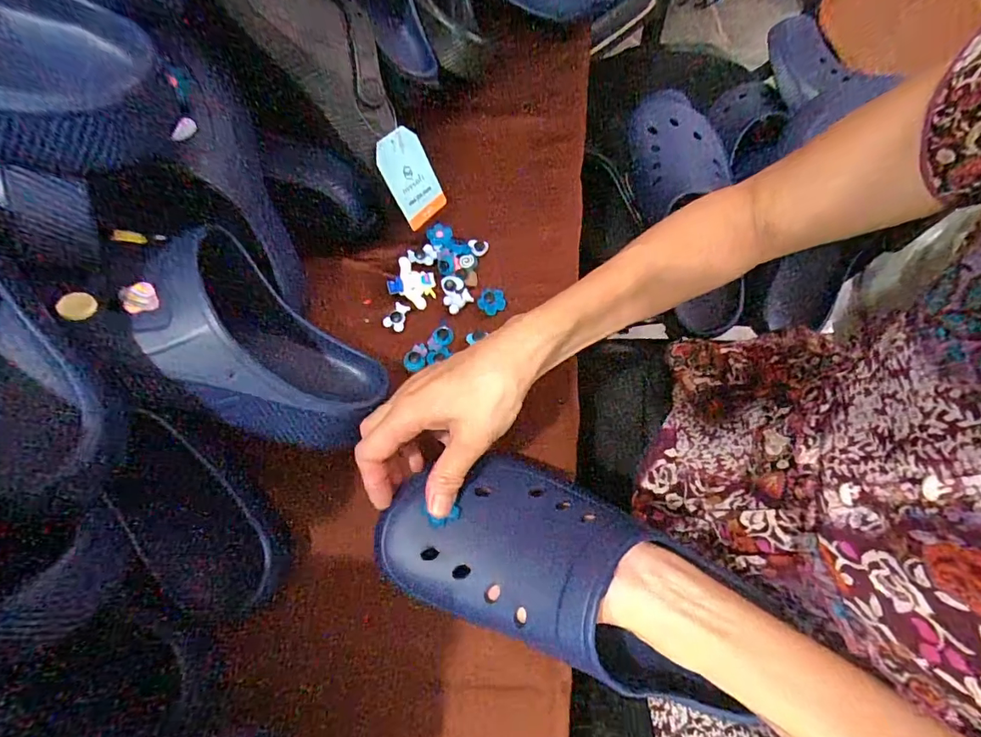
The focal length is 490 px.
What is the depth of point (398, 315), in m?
0.440
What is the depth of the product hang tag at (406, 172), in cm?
43.8
